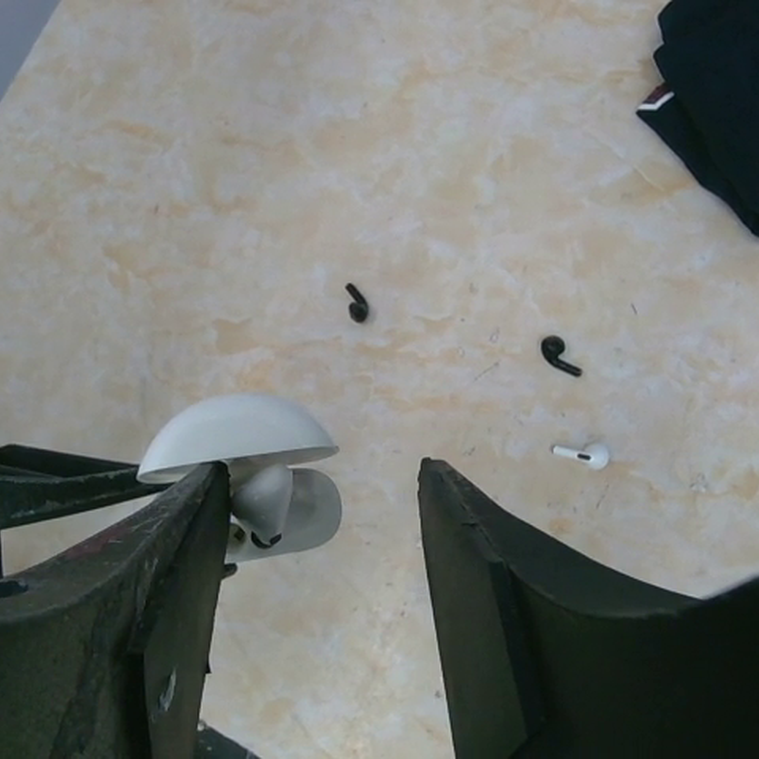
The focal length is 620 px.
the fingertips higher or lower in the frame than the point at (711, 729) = higher
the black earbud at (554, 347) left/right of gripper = right
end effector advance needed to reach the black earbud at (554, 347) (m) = 0.198
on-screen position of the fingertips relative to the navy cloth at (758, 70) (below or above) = below
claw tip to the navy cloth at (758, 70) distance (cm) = 41.1
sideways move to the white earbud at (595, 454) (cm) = right by 15.9
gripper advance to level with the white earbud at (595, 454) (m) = 0.132
